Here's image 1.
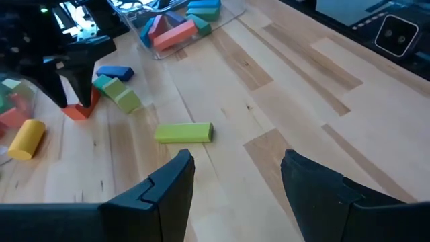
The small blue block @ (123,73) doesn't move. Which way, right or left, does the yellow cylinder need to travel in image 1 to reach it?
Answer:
right
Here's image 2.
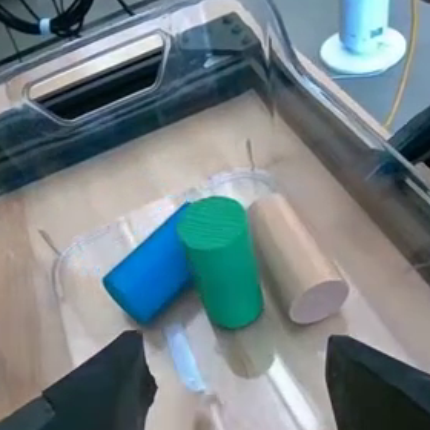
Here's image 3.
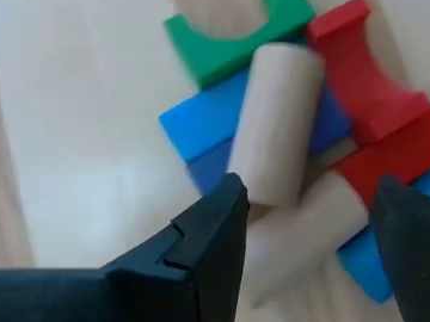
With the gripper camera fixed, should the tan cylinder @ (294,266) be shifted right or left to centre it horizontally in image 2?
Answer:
left
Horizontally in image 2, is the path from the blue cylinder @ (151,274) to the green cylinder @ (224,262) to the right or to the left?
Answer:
right
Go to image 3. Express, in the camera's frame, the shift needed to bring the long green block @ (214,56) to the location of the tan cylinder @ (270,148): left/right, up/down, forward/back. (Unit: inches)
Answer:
0.9 to the right / 1.5 down / 0.6 back
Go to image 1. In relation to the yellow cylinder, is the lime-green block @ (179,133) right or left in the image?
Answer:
right
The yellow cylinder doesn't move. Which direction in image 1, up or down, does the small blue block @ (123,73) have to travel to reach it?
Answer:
down
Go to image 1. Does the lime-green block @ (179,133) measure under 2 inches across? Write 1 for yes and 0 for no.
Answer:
1
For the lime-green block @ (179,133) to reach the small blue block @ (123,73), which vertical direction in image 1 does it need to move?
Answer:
up
